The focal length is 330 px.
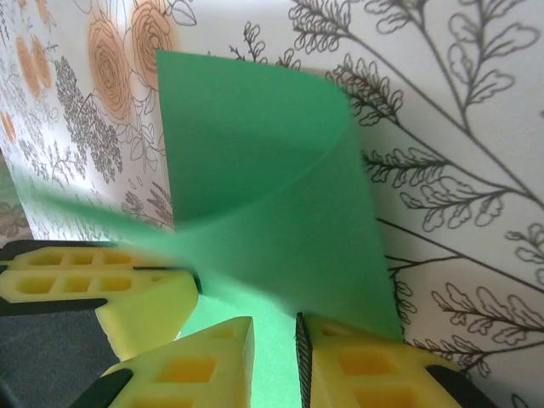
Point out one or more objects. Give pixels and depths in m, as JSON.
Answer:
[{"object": "flower-printed counter", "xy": [459, 170], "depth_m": 0.053}]

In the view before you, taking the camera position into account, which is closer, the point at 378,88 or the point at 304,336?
the point at 378,88

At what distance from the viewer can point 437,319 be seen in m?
0.063

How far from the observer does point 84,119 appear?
0.177 m

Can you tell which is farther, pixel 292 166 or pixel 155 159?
pixel 155 159

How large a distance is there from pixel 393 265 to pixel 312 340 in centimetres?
2.5

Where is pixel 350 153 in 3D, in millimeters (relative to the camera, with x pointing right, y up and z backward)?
(15, 10, -65)

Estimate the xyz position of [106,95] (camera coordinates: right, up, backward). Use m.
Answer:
(-0.074, 0.048, -0.145)

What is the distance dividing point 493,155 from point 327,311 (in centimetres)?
5.2

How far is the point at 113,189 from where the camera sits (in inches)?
7.00

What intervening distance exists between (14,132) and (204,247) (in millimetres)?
365

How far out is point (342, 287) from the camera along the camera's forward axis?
3.00 inches

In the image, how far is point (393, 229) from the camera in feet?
0.211

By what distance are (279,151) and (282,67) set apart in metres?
0.019

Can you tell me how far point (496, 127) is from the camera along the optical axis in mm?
47

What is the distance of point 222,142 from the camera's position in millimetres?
94

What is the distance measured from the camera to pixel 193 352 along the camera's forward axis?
2.74 inches

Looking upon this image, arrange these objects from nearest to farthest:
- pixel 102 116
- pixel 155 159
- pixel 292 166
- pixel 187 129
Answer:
pixel 292 166
pixel 187 129
pixel 155 159
pixel 102 116
